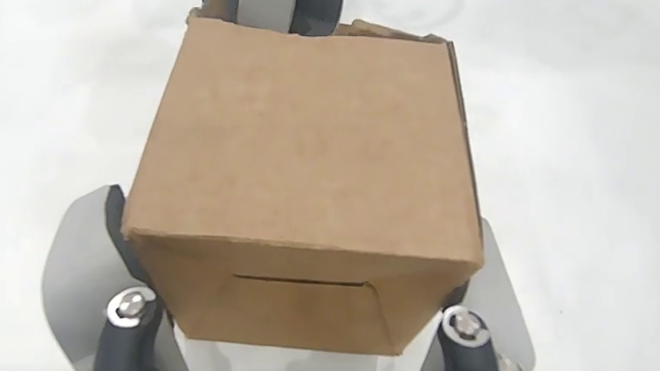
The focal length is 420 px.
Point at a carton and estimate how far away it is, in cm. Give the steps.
Position in the image: (311, 142)
Edges: (136, 172), (477, 207)
Size in the image = √((477 − 136)² + (207 − 172)²) = 343 px
Actual size ≈ 7.7 cm
Depth = focal length × actual size ÷ size in the image = 420 × 7.7 ÷ 343 = 9.4 cm
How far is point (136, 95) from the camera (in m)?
0.221
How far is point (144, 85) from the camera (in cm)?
22.6
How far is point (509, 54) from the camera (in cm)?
26.1
